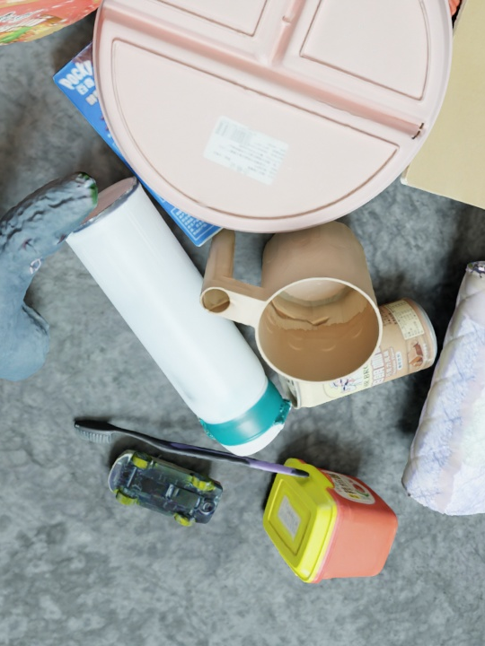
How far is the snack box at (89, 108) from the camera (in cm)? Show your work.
Edges: (70, 59), (201, 245)
Real size parallel to the image plane ≈ 15.9 cm
Apparent size = √((201 - 70)² + (245 - 59)²) = 228 px
Focal length ≈ 820 px
Distance = focal length × real size / apparent size = 820 × 15.9 / 228 = 57.2 cm
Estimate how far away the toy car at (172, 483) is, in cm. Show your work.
Edges: (110, 470), (216, 507)
Real size parallel to the image plane ≈ 9.0 cm
Apparent size = √((216 - 110)² + (507 - 470)²) = 112 px
Distance = focal length × real size / apparent size = 820 × 9.0 / 112 = 65.9 cm
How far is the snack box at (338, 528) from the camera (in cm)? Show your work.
Edges: (262, 521), (397, 521)
Real size parallel to the image plane ≈ 10.9 cm
Apparent size = 397 - 262 = 135 px
Distance = focal length × real size / apparent size = 820 × 10.9 / 135 = 66.2 cm
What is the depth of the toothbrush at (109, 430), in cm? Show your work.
Edges: (74, 426), (305, 471)
Real size parallel to the image plane ≈ 18.5 cm
Apparent size = √((305 - 74)² + (471 - 426)²) = 235 px
Distance = focal length × real size / apparent size = 820 × 18.5 / 235 = 64.6 cm
